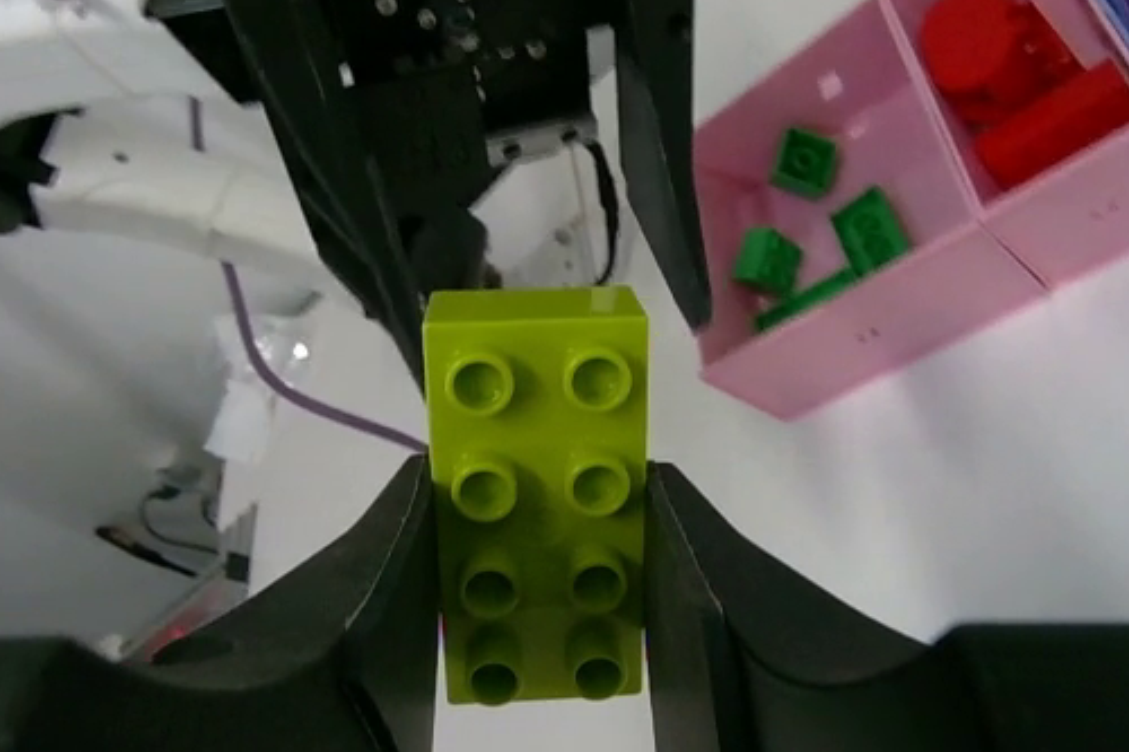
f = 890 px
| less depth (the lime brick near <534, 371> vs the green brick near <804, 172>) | The lime brick |
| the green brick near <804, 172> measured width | 34 mm |
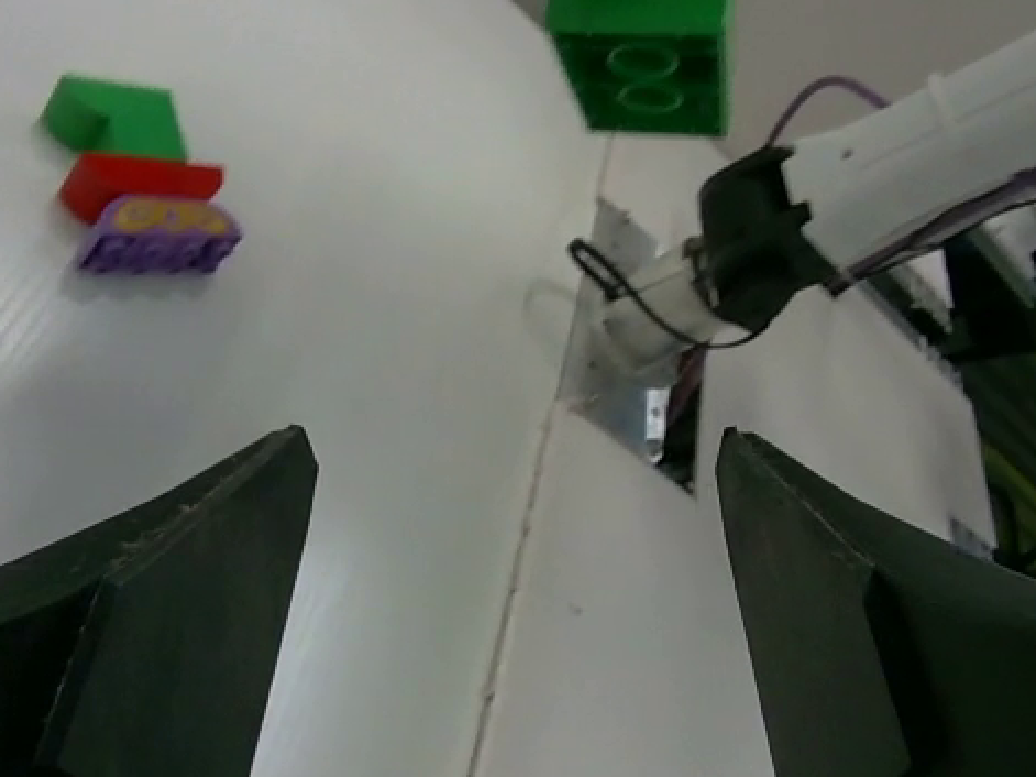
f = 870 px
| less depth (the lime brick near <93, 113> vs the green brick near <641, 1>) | The green brick |
